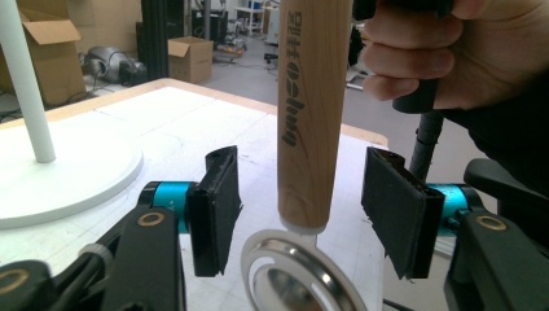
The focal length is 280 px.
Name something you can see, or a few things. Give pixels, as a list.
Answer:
- metal ring (301, 275)

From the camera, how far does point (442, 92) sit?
0.172 m

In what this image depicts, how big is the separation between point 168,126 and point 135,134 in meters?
0.057

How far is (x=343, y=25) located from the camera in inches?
3.04

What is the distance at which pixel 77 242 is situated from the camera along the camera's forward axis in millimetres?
255

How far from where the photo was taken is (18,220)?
10.19 inches

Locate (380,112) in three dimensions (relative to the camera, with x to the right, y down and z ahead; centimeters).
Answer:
(108.0, -44.4, 287.9)

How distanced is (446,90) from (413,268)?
13.7 cm

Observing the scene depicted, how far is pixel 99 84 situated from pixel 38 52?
52.3 cm

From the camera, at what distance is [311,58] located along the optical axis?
0.257 feet

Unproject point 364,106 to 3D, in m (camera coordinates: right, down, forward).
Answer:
(0.943, -0.509, 2.949)

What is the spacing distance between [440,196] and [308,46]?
5.2 centimetres

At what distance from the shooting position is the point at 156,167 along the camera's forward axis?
37.2cm

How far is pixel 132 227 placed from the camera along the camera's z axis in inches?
2.48

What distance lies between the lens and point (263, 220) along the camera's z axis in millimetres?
313

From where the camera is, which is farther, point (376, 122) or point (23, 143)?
point (376, 122)

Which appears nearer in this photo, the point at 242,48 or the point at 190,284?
the point at 190,284

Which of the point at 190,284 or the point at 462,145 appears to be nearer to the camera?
the point at 190,284
